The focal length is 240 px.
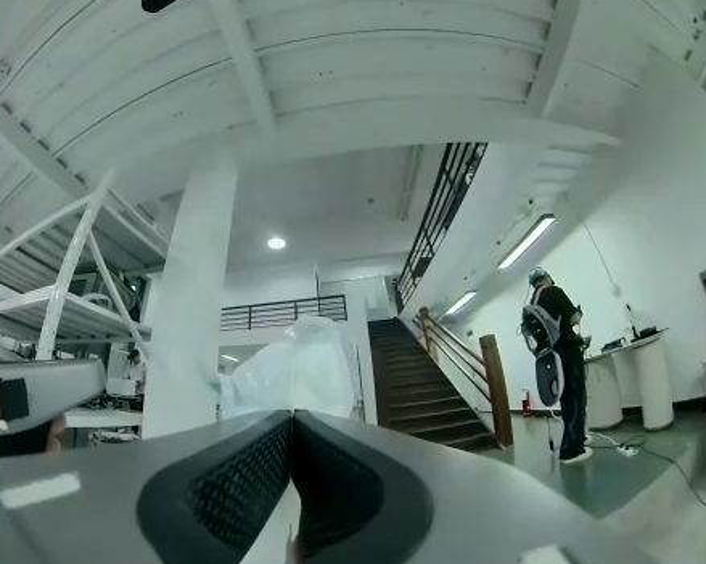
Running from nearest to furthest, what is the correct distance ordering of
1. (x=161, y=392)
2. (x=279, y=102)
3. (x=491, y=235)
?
(x=161, y=392) < (x=279, y=102) < (x=491, y=235)

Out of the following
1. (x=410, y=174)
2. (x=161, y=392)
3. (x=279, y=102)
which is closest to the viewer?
(x=161, y=392)

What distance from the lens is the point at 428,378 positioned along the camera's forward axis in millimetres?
3759

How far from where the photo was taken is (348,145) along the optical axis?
1544mm

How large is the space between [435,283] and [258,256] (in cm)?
542.6

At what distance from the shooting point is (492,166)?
229.9 cm

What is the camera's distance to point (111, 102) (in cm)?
92.5

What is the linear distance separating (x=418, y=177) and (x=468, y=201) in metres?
3.483

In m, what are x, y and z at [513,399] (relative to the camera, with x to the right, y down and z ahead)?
(2.829, 1.925, 3.701)

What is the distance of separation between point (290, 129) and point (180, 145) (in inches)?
34.80

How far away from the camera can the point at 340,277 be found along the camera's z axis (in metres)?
7.492

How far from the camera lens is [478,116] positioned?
1.568 meters

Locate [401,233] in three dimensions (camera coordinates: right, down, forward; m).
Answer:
(1.442, -1.421, 7.273)

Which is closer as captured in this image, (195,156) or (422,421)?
(195,156)

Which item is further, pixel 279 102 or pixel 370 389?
pixel 370 389

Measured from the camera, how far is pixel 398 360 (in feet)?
14.449

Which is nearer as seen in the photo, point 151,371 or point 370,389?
point 151,371

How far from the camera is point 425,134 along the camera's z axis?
5.131 feet

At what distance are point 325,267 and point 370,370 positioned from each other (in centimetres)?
519.6

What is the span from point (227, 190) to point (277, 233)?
224.56 inches

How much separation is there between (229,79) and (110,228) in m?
1.180

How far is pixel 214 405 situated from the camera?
91.1 cm

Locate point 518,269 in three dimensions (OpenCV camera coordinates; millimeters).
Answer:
(2688, -223, 3731)
